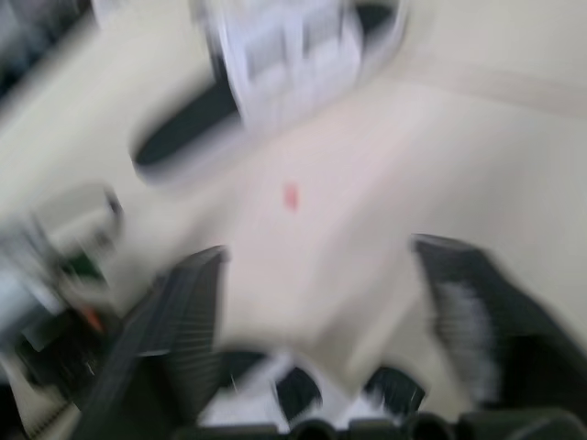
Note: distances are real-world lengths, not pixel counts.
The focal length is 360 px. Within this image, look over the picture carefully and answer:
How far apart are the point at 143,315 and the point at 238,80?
0.745ft

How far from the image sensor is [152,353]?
0.062 m

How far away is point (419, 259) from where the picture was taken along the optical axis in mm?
108

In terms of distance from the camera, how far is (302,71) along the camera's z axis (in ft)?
0.899

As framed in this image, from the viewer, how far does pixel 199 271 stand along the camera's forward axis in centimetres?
8.2

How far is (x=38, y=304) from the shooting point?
0.154 metres

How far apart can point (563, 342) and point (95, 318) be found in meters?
0.211

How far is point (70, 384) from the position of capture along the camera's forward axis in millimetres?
188

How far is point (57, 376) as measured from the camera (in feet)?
0.598

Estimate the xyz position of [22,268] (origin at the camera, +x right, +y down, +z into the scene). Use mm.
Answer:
(-121, 19, 156)

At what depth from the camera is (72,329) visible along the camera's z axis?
18.7 cm

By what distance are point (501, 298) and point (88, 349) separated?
7.90 inches

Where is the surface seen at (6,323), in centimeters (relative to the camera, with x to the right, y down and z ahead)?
(-12.0, 4.1, 14.7)

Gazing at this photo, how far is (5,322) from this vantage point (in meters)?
0.146

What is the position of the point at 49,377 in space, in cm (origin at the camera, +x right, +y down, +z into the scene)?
(-12.5, 7.8, 18.0)
